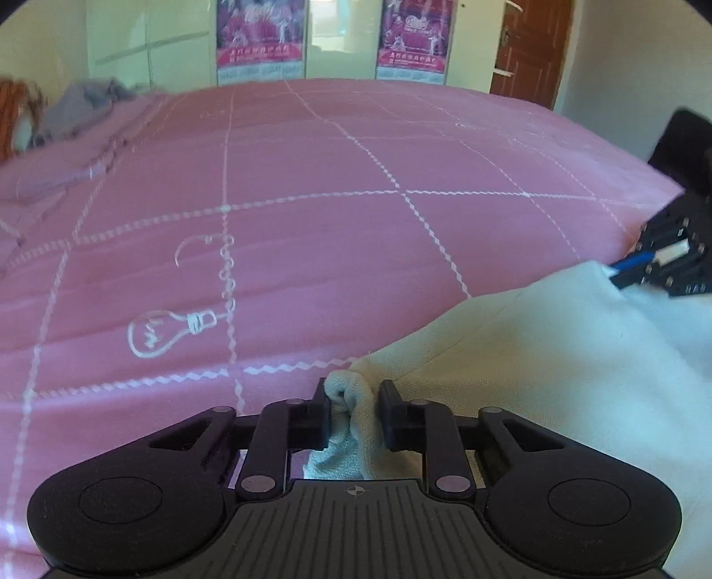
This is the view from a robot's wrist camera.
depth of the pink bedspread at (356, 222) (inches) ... 10
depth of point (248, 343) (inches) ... 7
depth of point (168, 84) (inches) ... 41
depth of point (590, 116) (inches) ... 79
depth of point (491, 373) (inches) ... 6
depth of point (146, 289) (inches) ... 7
